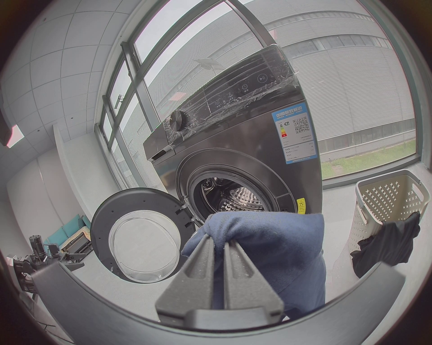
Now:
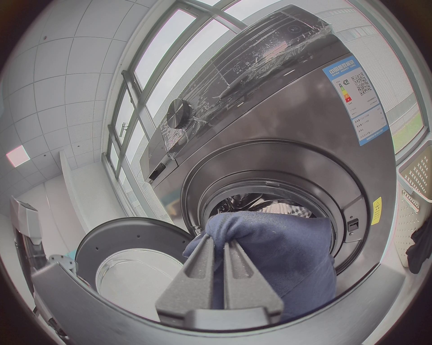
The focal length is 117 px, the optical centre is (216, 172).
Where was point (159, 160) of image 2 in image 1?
[162, 147]
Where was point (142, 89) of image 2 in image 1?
[141, 62]
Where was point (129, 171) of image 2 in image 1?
[122, 142]
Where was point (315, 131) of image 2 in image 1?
[258, 151]
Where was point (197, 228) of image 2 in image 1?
[185, 197]
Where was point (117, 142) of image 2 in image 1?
[111, 113]
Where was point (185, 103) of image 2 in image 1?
[183, 115]
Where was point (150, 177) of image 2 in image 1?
[153, 158]
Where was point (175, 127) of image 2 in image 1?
[176, 130]
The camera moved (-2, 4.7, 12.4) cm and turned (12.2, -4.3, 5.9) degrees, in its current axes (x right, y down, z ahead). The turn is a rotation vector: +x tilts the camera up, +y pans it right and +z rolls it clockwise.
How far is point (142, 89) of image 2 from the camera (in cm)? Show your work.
In image 1: (141, 62)
Lens distortion: too large to triangulate
Depth: about 134.2 cm
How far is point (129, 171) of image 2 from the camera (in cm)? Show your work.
In image 1: (122, 142)
Lens distortion: too large to triangulate
Depth: about 224.2 cm
